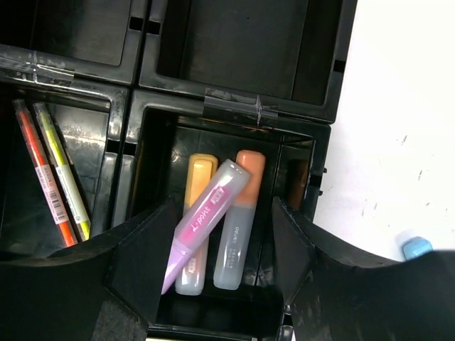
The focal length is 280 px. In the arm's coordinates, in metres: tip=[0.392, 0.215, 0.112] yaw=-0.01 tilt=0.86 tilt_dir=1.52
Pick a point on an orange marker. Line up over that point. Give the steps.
Orange marker: at (242, 221)
Spot straight below the gripper: (222, 192)
Gap right in the picture ≈ 0.016 m
Gap up in the picture ≈ -0.025 m
Picture right, in the arm's axes = (cos(yaw), sin(yaw)) = (cos(-0.01), sin(-0.01)) = (1.000, -0.010)
Picture up, in the arm's axes = (-sin(yaw), cos(yaw)) = (0.010, 1.000)
Move = gap right × picture right + gap up × picture up = 0.016 × (1.000, -0.010) + (-0.025) × (0.010, 1.000) = (0.016, -0.025) m
New position = tip + move = (0.392, 0.215) + (0.016, -0.025) = (0.408, 0.190) m
Length of the move = √(0.016² + (-0.025)²) = 0.030 m
Lined up before moving (within 0.02 m)? 0.030 ≥ 0.02, so no
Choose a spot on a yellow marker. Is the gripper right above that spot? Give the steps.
Yellow marker: at (200, 167)
Spot straight below the gripper: (222, 192)
Gap right in the picture ≈ -0.016 m
Gap up in the picture ≈ 0.019 m
Picture right, in the arm's axes = (cos(yaw), sin(yaw)) = (cos(-0.01), sin(-0.01)) = (1.000, -0.010)
Picture up, in the arm's axes = (-sin(yaw), cos(yaw)) = (0.010, 1.000)
Move = gap right × picture right + gap up × picture up = -0.016 × (1.000, -0.010) + 0.019 × (0.010, 1.000) = (-0.016, 0.019) m
New position = tip + move = (0.392, 0.215) + (-0.016, 0.019) = (0.376, 0.234) m
Length of the move = √((-0.016)² + 0.019²) = 0.025 m
Lined up (within 0.02 m)? 0.025 ≥ 0.02, so no
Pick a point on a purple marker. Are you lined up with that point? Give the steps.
Purple marker: at (207, 214)
Spot straight below the gripper: (222, 192)
Gap right in the picture ≈ -0.011 m
Gap up in the picture ≈ -0.017 m
Picture right, in the arm's axes = (cos(yaw), sin(yaw)) = (cos(-0.01), sin(-0.01)) = (1.000, -0.010)
Picture up, in the arm's axes = (-sin(yaw), cos(yaw)) = (0.010, 1.000)
Move = gap right × picture right + gap up × picture up = -0.011 × (1.000, -0.010) + (-0.017) × (0.010, 1.000) = (-0.011, -0.017) m
New position = tip + move = (0.392, 0.215) + (-0.011, -0.017) = (0.381, 0.198) m
Length of the move = √((-0.011)² + (-0.017)²) = 0.02025 m
Lined up (within 0.02 m)? 0.02025 ≥ 0.02, so no
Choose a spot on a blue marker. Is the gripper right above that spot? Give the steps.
Blue marker: at (416, 247)
Spot straight below the gripper: (222, 192)
Gap right in the picture ≈ 0.173 m
Gap up in the picture ≈ -0.052 m
Picture right, in the arm's axes = (cos(yaw), sin(yaw)) = (cos(-0.01), sin(-0.01)) = (1.000, -0.010)
Picture up, in the arm's axes = (-sin(yaw), cos(yaw)) = (0.010, 1.000)
Move = gap right × picture right + gap up × picture up = 0.173 × (1.000, -0.010) + (-0.052) × (0.010, 1.000) = (0.172, -0.054) m
New position = tip + move = (0.392, 0.215) + (0.172, -0.054) = (0.564, 0.161) m
Length of the move = √(0.172² + (-0.054)²) = 0.180 m
Lined up (within 0.02 m)? 0.180 ≥ 0.02, so no
